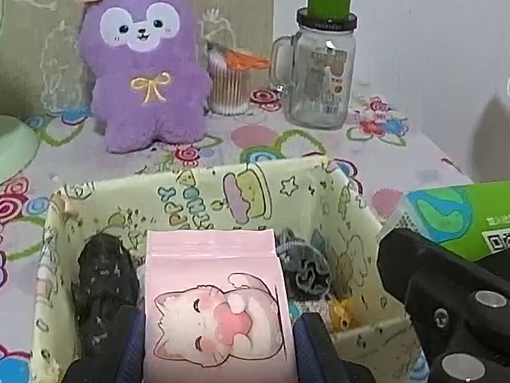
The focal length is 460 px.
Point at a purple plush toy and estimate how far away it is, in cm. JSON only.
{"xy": [145, 61], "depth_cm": 48.4}
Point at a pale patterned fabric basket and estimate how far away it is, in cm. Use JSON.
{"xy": [61, 218], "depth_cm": 28.0}
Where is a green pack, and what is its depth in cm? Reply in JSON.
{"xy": [488, 225], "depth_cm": 11.4}
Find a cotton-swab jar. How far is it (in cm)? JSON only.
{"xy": [230, 87], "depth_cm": 56.8}
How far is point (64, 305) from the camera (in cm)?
23.9
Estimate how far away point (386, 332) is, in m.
0.199
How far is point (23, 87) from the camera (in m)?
0.583
